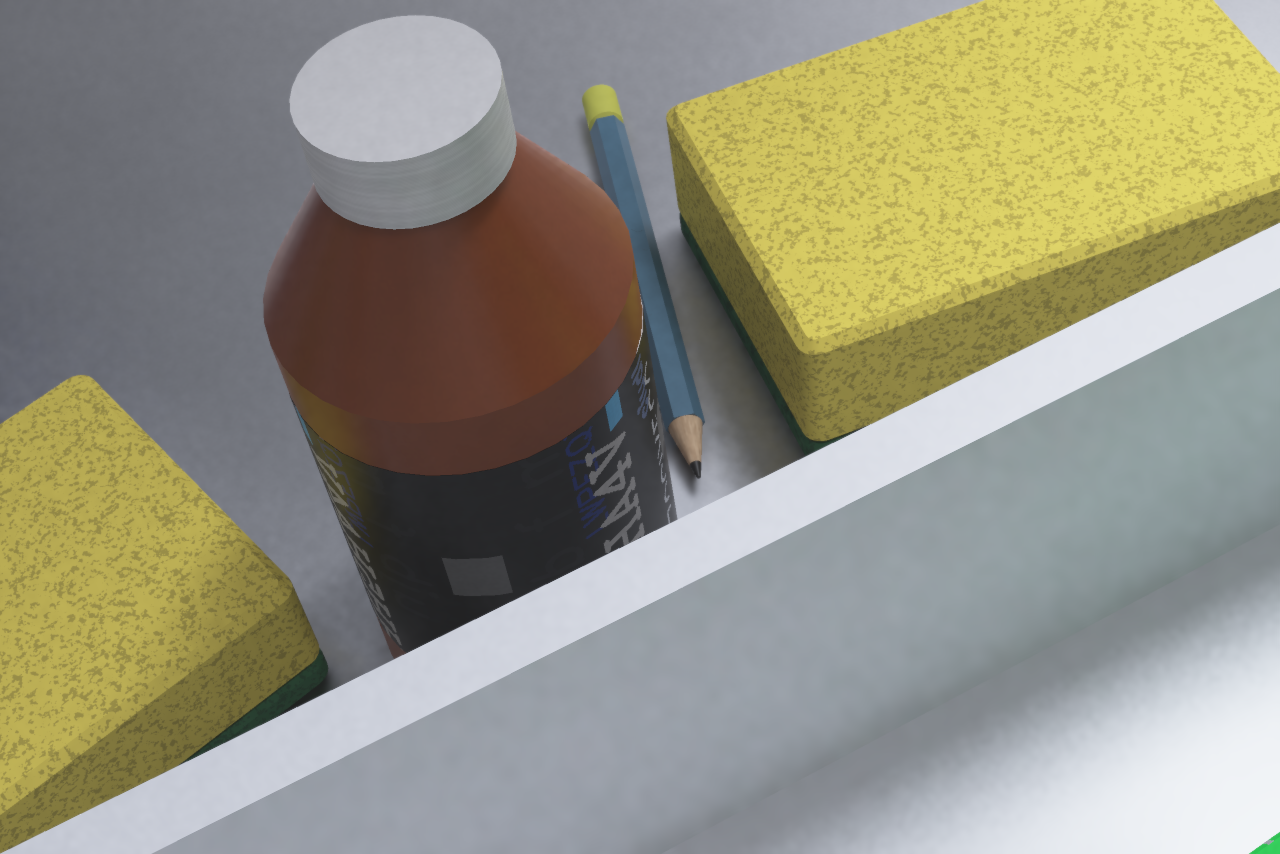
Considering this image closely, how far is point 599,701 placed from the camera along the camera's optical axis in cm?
29.5

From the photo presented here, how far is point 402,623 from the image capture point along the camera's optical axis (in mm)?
344

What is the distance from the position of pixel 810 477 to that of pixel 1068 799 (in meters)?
0.084

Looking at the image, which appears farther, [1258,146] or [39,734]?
[1258,146]

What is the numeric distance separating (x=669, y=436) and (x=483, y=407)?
0.111 m

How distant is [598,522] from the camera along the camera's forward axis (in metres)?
0.322

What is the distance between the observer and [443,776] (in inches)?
11.36

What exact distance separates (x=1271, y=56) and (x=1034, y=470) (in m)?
0.182

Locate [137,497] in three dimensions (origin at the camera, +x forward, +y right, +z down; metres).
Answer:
(0.364, -0.092, 0.013)

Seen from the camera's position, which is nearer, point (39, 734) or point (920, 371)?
point (39, 734)

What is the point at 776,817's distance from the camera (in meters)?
0.340

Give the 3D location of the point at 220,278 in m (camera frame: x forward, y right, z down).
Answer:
(0.439, -0.092, -0.033)

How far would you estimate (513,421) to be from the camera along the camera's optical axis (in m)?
0.293

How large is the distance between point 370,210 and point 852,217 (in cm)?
13.0

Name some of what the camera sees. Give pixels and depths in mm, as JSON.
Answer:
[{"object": "pencil", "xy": [650, 275], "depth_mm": 415}]

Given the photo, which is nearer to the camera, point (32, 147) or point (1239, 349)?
point (1239, 349)

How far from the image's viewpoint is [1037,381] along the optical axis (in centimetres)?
30.0

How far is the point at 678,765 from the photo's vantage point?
0.320m
